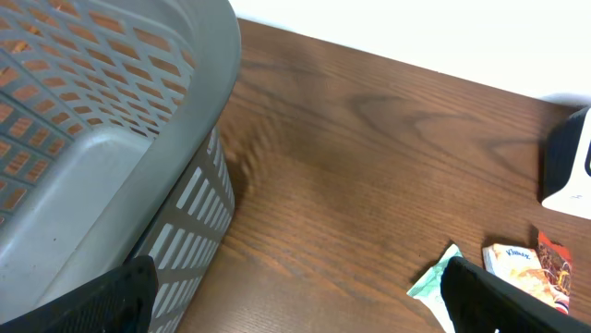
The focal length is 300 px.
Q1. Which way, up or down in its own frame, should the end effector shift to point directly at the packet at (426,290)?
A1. down

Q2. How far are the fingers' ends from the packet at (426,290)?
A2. ~305 mm

